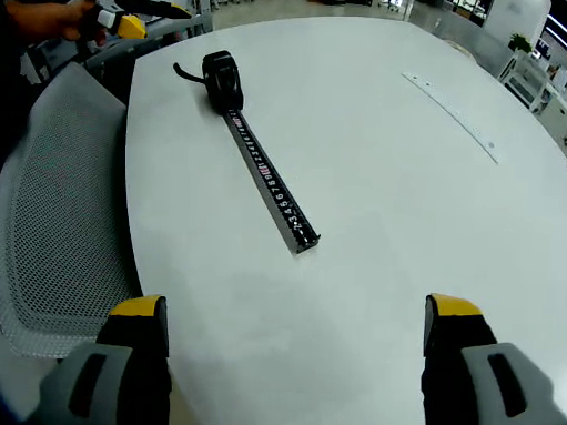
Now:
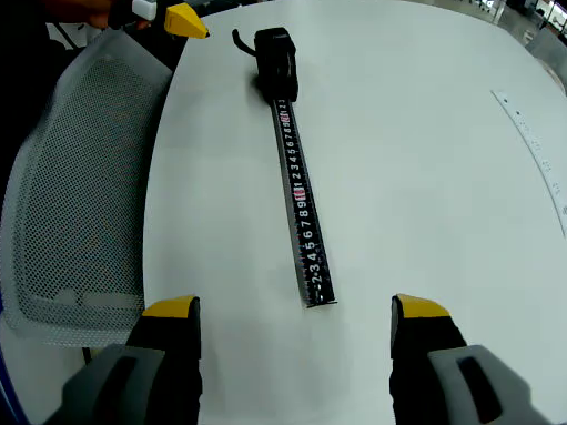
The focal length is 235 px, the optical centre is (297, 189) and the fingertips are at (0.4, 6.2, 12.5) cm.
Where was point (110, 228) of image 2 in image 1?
[96, 243]
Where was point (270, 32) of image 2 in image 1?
[216, 55]
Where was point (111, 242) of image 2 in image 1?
[99, 256]
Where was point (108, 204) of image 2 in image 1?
[90, 222]
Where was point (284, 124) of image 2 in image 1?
[239, 126]
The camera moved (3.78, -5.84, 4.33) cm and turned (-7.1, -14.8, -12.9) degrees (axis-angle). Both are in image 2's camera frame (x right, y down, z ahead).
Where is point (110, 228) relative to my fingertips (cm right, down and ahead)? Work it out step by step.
Same point in image 1: (96, 243)
Lens distortion: too large to triangulate
Depth ≈ 21.2 cm
Right of the camera ≈ -22.3 cm
Down from the camera ≈ 4.6 cm
From the fingertips = (right, down, depth) - fingertips = (-22.3, 4.6, 21.2) - (0.4, 6.2, 12.5) = (-22.7, -1.6, 8.7) cm
Between the fingers? no
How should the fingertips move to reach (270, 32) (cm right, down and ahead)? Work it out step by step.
Same point in image 1: (216, 55)
Lens distortion: too large to triangulate
Depth ≈ 23.0 cm
Right of the camera ≈ -3.2 cm
Down from the camera ≈ -18.4 cm
From the fingertips = (right, down, depth) - fingertips = (-3.2, -18.4, 23.0) - (0.4, 6.2, 12.5) = (-3.6, -24.6, 10.5) cm
Between the fingers? no
